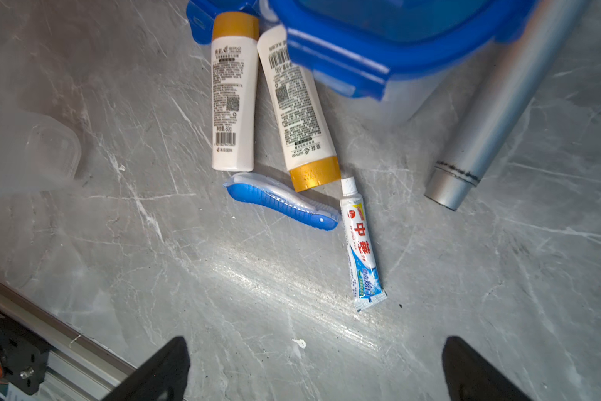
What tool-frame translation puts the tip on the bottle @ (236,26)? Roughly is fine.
Approximately 3 inches to the left, 4 inches up and 7 inches forward.
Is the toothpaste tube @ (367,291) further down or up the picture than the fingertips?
The toothpaste tube @ (367,291) is further up in the picture.
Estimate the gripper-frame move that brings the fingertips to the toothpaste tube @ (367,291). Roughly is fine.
Using the gripper's own axes, the move from the fingertips to the toothpaste tube @ (367,291) is 2 inches to the right, 3 inches down and 4 inches forward.
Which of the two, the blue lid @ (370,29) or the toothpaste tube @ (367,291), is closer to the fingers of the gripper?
The blue lid is nearest.
